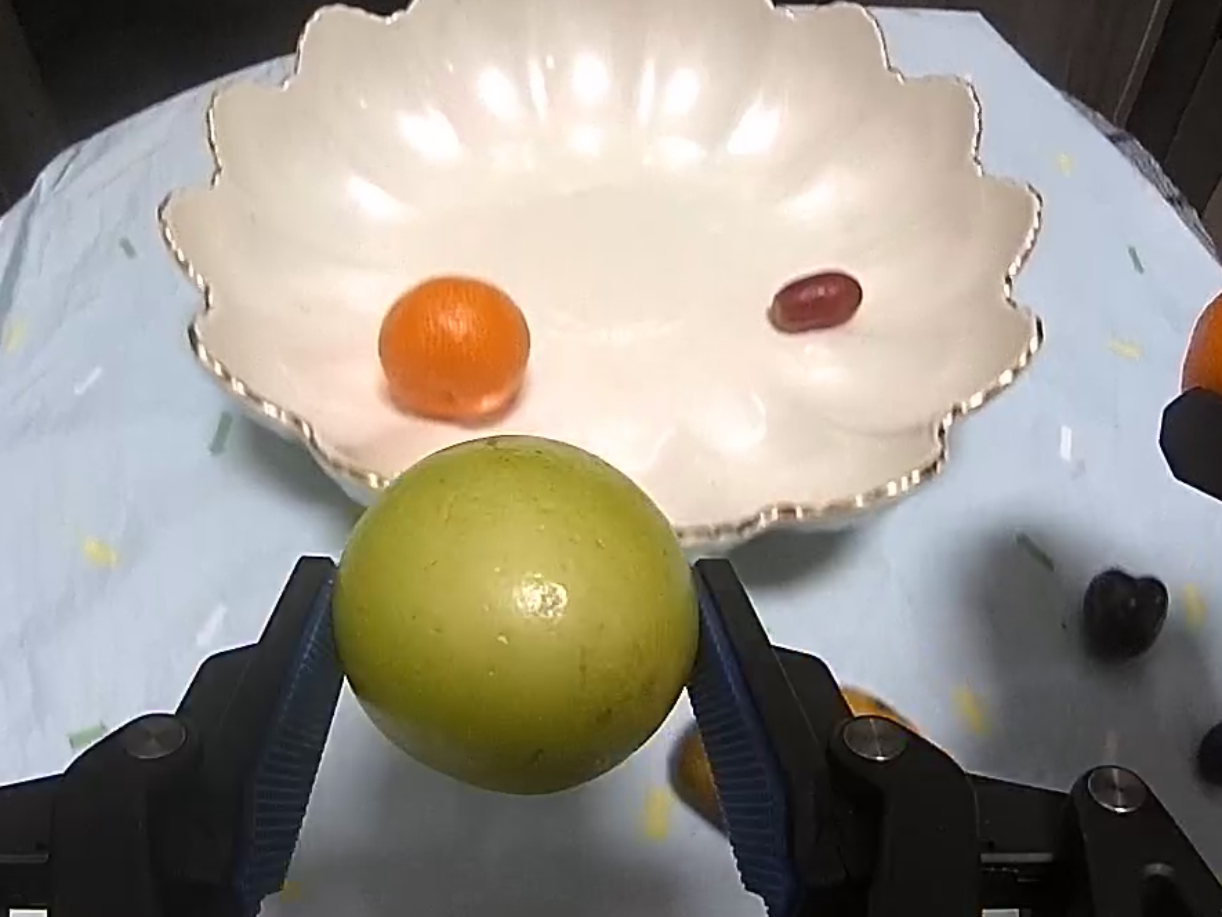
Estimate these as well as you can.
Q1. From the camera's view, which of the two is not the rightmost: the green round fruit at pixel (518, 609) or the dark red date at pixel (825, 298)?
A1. the green round fruit

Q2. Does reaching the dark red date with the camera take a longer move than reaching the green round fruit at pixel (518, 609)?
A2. yes

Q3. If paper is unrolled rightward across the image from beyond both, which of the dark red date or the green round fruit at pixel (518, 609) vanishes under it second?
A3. the dark red date

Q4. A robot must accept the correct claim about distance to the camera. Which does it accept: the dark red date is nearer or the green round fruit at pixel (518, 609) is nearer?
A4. the green round fruit is nearer

